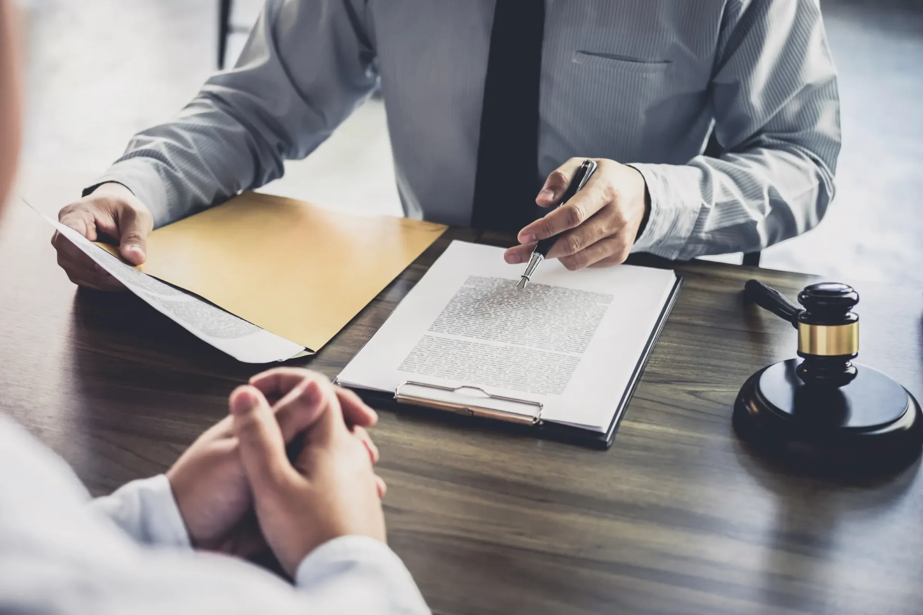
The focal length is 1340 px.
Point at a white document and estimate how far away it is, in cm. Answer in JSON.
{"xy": [517, 335], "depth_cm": 104.9}
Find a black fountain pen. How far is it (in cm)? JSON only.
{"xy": [550, 240], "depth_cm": 112.3}
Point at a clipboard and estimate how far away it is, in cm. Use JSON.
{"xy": [513, 420], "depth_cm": 95.6}
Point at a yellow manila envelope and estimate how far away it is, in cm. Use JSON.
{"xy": [287, 261], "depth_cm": 118.3}
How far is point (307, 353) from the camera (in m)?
1.050
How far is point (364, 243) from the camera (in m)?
1.227
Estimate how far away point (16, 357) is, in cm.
105.4
